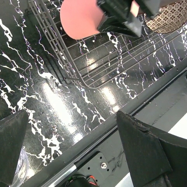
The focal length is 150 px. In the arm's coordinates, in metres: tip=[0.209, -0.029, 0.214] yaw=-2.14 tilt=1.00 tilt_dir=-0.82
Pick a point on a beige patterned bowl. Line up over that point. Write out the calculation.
Beige patterned bowl: pixel (170, 17)
Going straight down, the gripper lands at: (40, 110)
Offset right in the picture ~ 0.337 m
Offset up in the picture ~ 0.262 m
Picture right, in the arm's axes = (cos(yaw), sin(yaw)) = (cos(-2.14), sin(-2.14)) = (-0.539, -0.842)
Picture up, in the arm's axes = (-sin(yaw), cos(yaw)) = (0.842, -0.539)
Move = offset right * picture right + offset up * picture up = 0.337 * (-0.539, -0.842) + 0.262 * (0.842, -0.539) = (0.039, -0.425) m
New position = tip + move = (0.209, -0.029) + (0.039, -0.425) = (0.248, -0.454) m
Length of the move = sqrt(0.039**2 + (-0.425)**2) = 0.427 m
Lined up before the move (within 0.02 m)? 0.427 >= 0.02, so no
